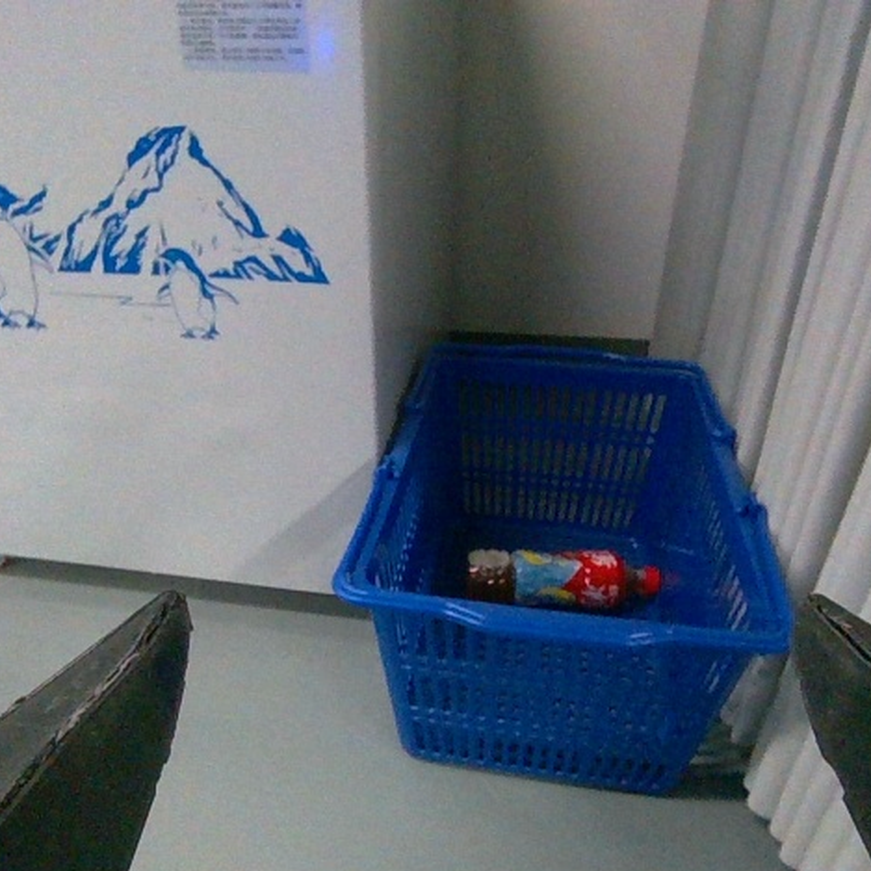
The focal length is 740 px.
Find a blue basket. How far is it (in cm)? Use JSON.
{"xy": [572, 714], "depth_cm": 63.8}
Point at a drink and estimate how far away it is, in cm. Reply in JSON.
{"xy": [558, 578], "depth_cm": 84.1}
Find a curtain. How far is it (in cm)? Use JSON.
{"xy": [870, 279], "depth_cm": 47.1}
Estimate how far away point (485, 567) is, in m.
0.847
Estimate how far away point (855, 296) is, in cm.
49.5
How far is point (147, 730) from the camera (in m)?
0.088
